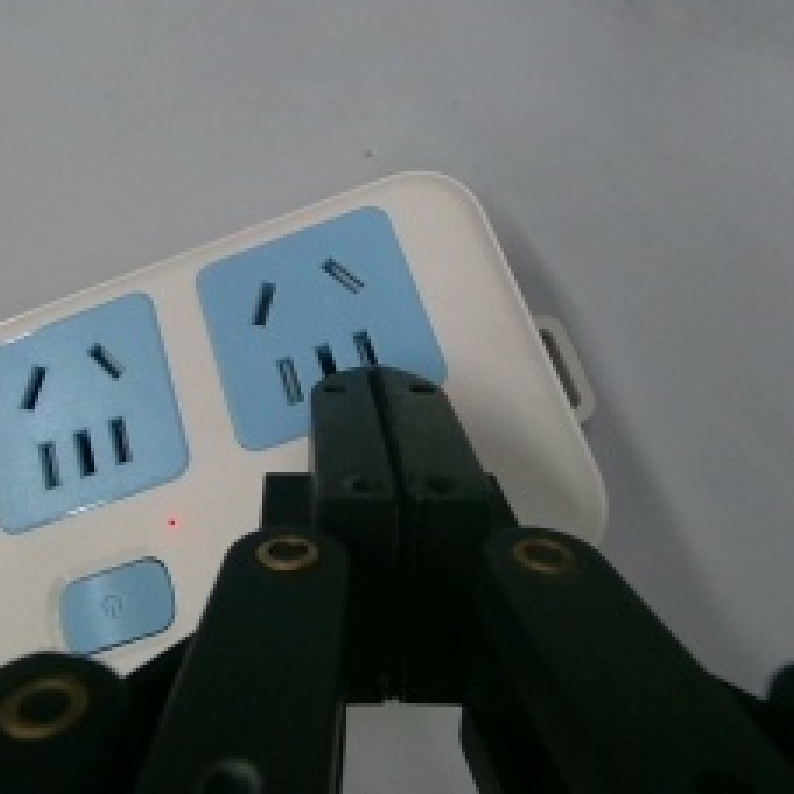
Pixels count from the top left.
Input: Give your best guess for how wide the small blue switch @ [120, 599] is. Roughly is fine.
Output: ~1 centimeter
Input: What would the small blue switch @ [120, 599] measure tip to tip? Roughly is fine.
Output: ~2 centimeters
